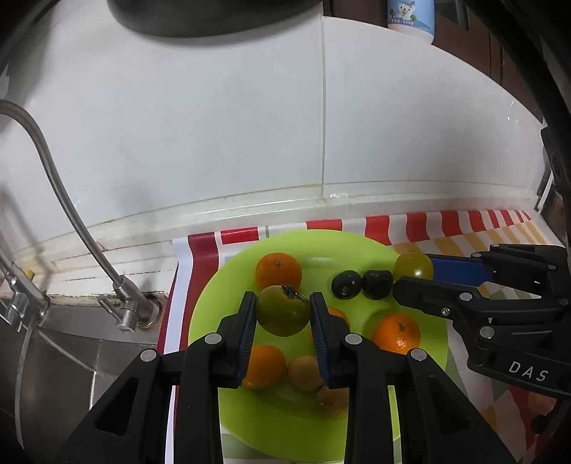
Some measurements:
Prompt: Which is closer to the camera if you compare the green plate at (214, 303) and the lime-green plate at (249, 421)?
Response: the lime-green plate

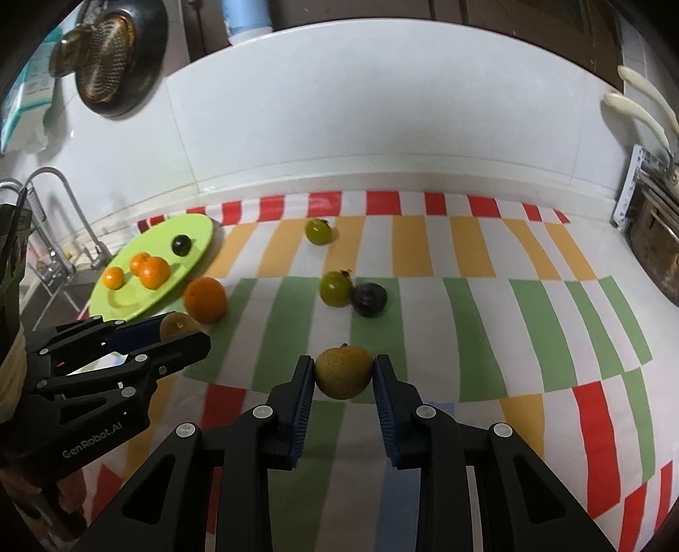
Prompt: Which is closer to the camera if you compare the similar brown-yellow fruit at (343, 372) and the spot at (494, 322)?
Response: the similar brown-yellow fruit at (343, 372)

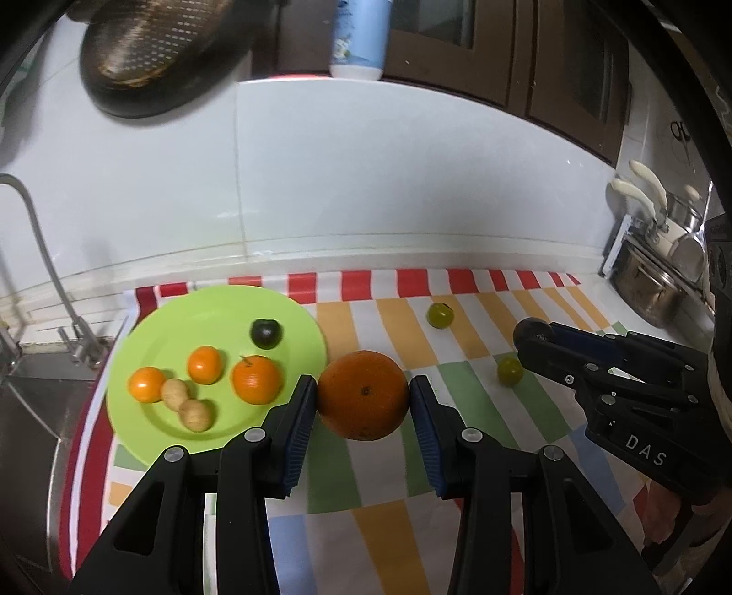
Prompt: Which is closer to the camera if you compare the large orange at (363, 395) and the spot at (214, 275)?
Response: the large orange at (363, 395)

